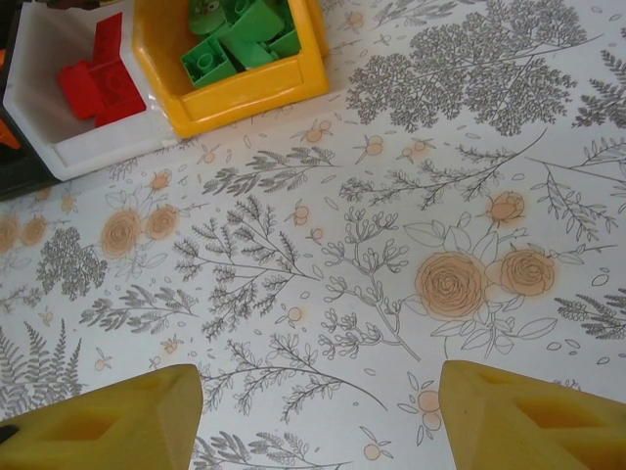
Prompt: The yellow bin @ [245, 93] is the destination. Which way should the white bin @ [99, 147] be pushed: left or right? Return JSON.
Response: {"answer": "right"}

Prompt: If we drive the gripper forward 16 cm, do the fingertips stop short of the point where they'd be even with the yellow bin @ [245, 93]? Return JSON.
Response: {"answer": true}

